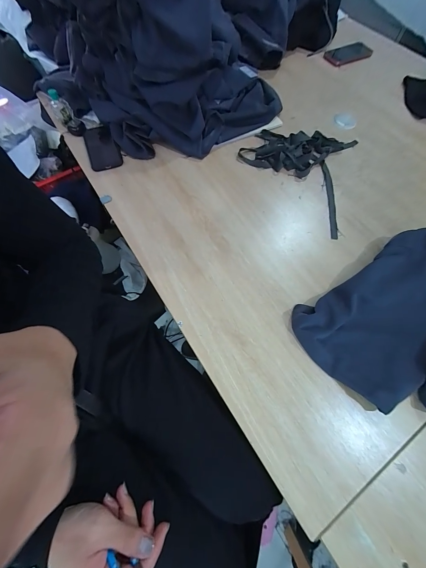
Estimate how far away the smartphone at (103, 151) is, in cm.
58.7
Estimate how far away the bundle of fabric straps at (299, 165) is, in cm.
55.9
